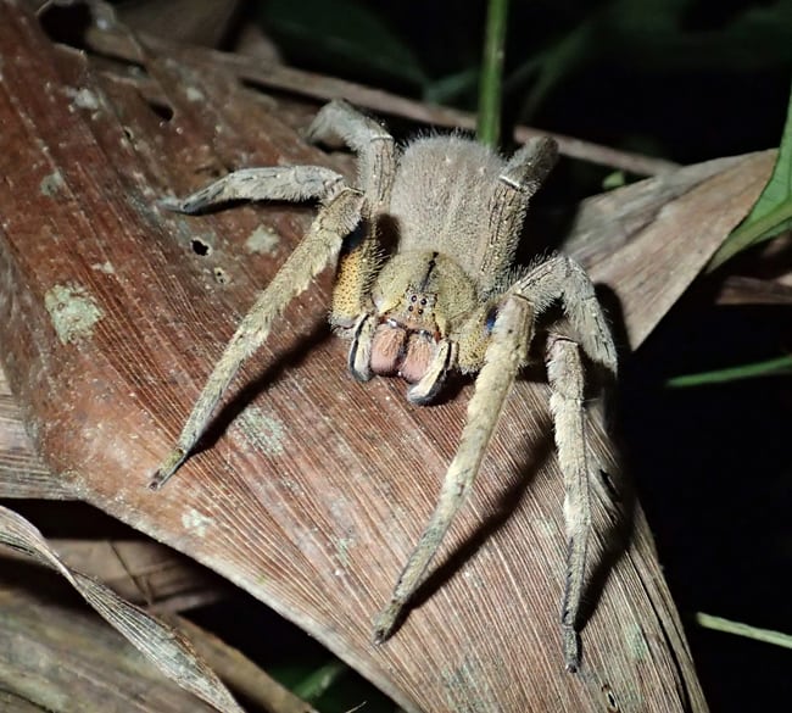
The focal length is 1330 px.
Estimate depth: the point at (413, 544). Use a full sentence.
Seen from the camera, the point at (413, 544) lies at a depth of 14.9 cm.
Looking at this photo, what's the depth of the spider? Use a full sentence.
The z-distance from the camera to the spider is 17.5 cm.
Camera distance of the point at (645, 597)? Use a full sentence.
In camera coordinates, the point at (645, 597) has a depth of 15.8 cm.
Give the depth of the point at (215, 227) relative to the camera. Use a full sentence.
The image puts the point at (215, 227) at a depth of 17.7 cm.
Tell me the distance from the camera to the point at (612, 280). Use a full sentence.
The distance between the lens and the point at (612, 280) is 19.1 cm.
